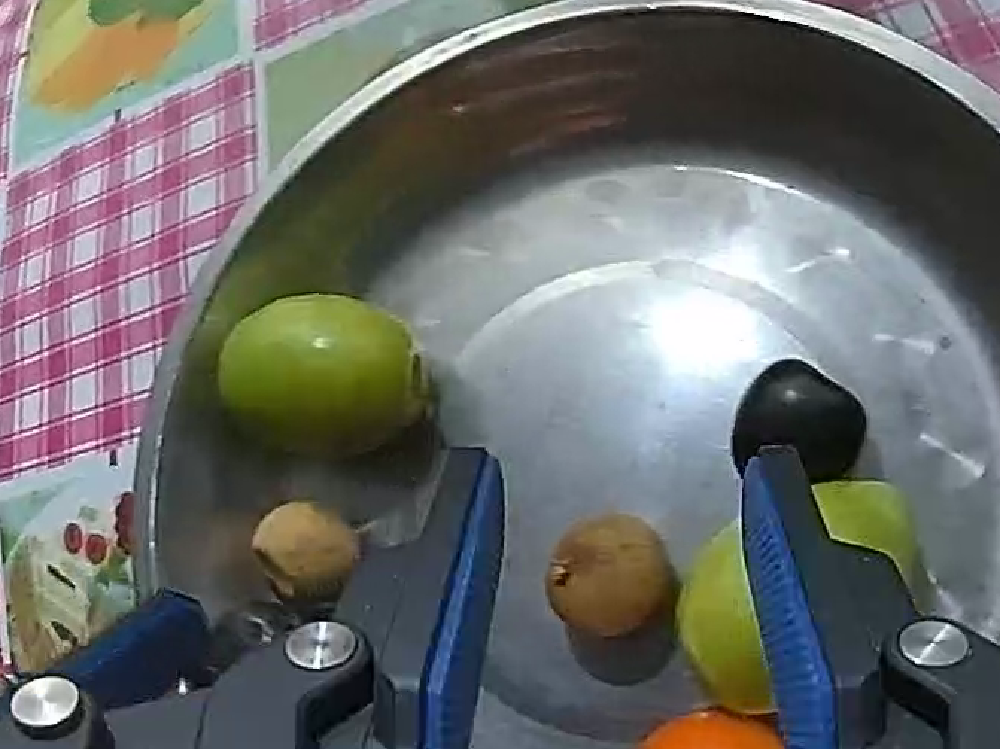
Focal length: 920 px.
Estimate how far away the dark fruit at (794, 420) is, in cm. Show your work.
Actual size ≈ 2.8 cm
Endpoints: (735, 412), (867, 430)
Size in the image = sqrt((867 - 735)^2 + (430 - 412)^2) = 133 px
Distance = focal length * actual size / size in the image = 920 * 2.8 / 133 = 19.4 cm
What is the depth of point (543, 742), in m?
0.186
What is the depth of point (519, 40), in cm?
22.8
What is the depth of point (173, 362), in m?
0.212
